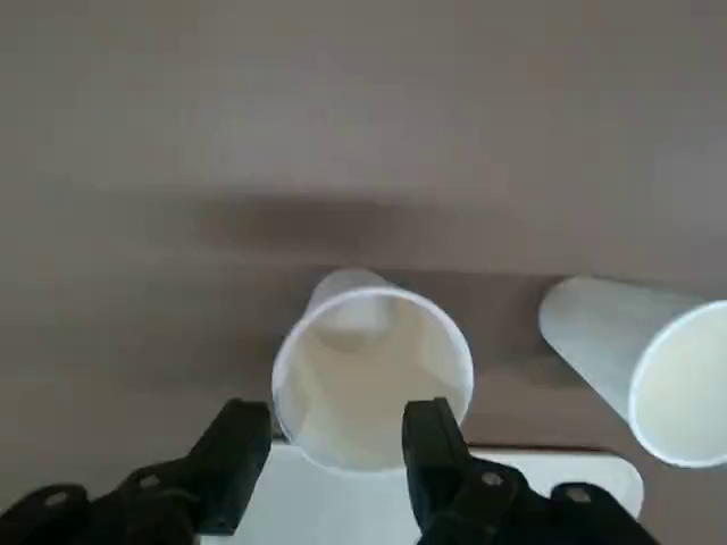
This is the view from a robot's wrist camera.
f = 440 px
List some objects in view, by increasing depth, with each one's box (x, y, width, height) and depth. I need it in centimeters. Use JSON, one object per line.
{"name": "white paper cup", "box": [540, 277, 187, 191], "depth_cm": 22.8}
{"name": "white paper cup", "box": [273, 269, 201, 206], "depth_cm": 27.6}
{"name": "white plastic tray", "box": [202, 443, 441, 102], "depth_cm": 29.0}

